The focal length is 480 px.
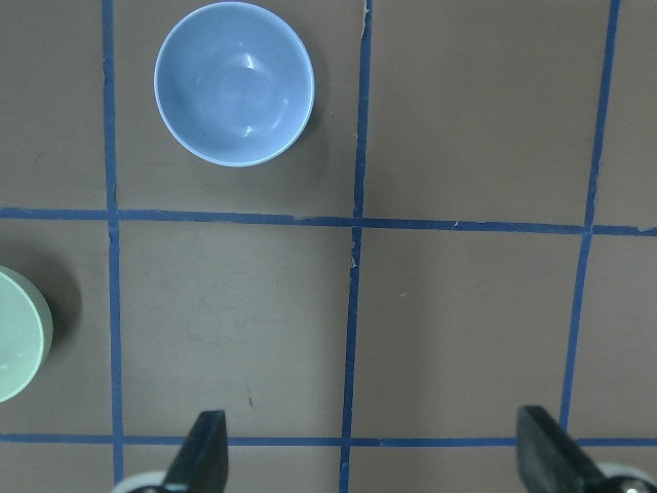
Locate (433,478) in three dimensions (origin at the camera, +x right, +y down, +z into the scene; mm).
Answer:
(113, 254, 527)

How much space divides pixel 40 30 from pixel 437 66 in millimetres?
374

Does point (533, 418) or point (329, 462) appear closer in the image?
point (533, 418)

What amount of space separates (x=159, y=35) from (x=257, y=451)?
1.411 feet

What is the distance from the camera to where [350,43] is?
45.5 centimetres

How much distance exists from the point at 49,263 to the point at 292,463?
325 mm

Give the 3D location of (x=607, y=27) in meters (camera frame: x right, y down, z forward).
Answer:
(0.271, -0.217, 0.465)

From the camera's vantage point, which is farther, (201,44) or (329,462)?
(329,462)

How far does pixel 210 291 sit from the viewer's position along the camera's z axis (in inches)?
19.02

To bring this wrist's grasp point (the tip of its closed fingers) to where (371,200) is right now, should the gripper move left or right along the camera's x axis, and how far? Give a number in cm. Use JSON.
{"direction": "right", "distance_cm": 2.8}

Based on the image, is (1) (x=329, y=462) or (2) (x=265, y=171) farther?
(1) (x=329, y=462)

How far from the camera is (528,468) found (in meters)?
0.137

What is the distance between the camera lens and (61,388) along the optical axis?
490mm

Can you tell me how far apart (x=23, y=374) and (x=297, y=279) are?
0.894 feet

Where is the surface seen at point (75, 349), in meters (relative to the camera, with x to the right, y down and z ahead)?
(-0.261, 0.103, 0.485)

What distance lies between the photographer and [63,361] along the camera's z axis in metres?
0.487

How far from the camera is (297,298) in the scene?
0.489m

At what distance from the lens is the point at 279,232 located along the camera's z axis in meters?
0.478

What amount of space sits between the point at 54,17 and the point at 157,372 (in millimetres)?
354

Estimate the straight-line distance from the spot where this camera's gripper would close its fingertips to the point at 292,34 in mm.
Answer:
336

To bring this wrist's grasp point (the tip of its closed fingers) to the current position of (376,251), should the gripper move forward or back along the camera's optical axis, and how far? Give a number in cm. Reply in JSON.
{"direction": "forward", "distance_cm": 32.6}

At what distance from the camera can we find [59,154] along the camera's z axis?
456 millimetres

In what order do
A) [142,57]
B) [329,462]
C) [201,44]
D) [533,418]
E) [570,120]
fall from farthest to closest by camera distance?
[329,462]
[570,120]
[142,57]
[201,44]
[533,418]

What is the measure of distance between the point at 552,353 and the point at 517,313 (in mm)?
61

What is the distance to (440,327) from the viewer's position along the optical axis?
1.646 ft

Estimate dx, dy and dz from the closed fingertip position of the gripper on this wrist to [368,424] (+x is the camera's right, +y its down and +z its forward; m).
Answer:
(0.027, 0.133, 0.353)

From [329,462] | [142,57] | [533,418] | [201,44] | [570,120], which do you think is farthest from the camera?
[329,462]
